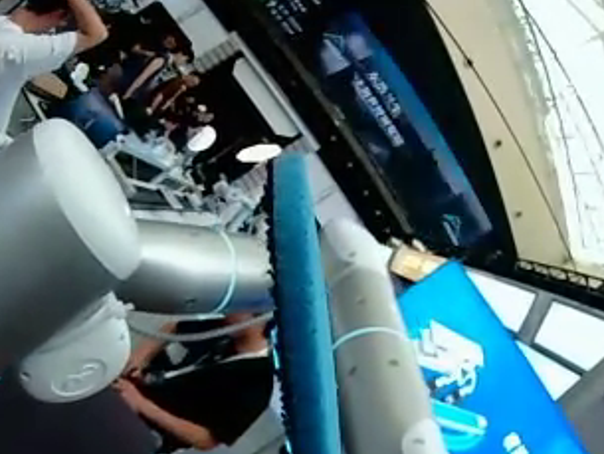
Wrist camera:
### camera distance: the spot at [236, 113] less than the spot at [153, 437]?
Nope.

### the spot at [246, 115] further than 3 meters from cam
Yep.

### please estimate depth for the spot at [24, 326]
Approx. 0.16 meters.

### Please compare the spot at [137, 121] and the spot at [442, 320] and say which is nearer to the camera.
The spot at [442, 320].

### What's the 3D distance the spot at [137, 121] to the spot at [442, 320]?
Approx. 3.26 meters.

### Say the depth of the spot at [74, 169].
Approx. 0.16 meters.

